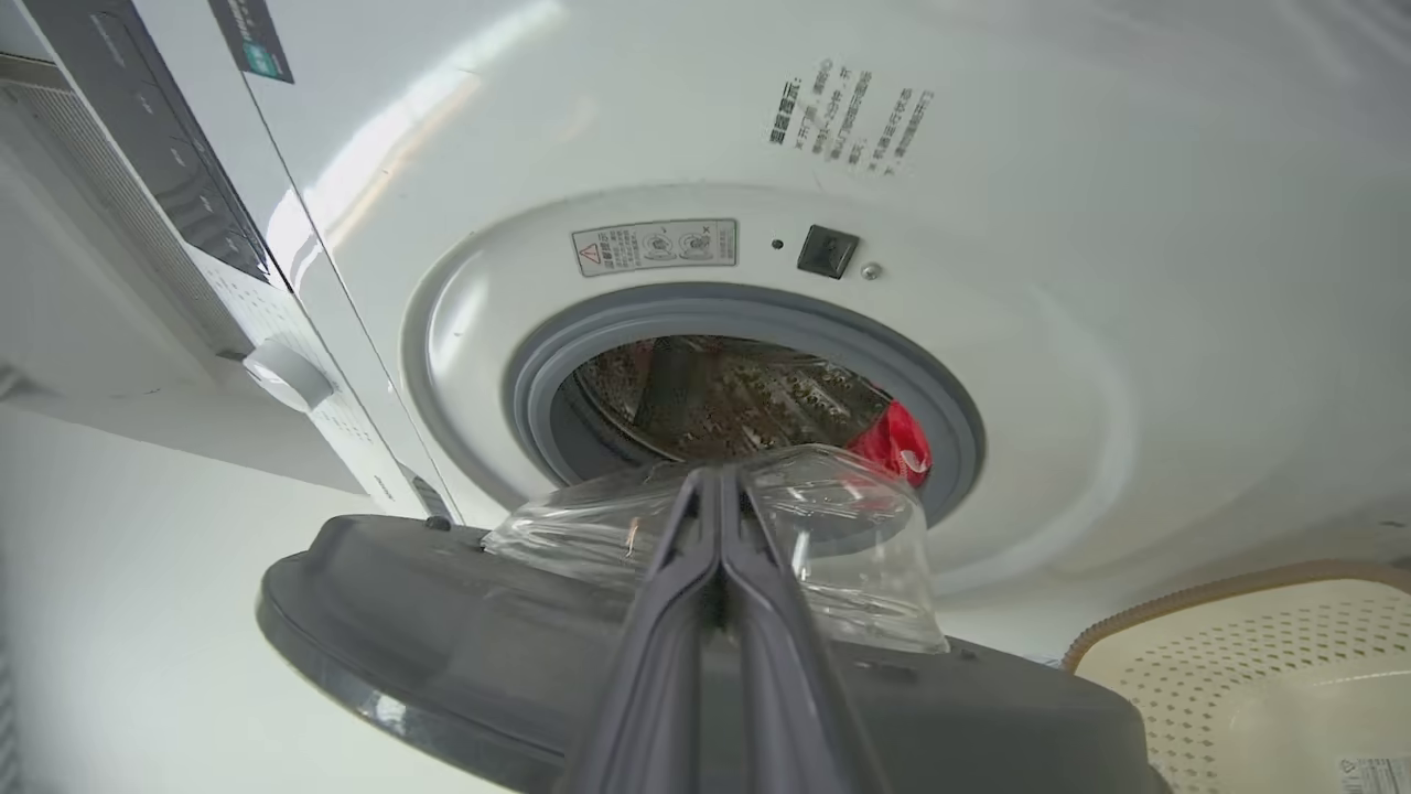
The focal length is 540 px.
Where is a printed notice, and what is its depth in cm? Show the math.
Pixel: (664, 244)
Edges: (575, 252), (736, 240)
Size in pixels = √((736 − 575)² + (252 − 240)²) = 161 px
Physical size ≈ 8.2 cm
Distance from the camera = focal length × physical size / size in pixels = 540 × 8.2 / 161 = 27.5 cm
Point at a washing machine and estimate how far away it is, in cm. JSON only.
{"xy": [1021, 216], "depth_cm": 19.4}
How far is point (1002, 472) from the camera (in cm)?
36.1
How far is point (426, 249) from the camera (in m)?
0.262
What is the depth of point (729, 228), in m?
0.243
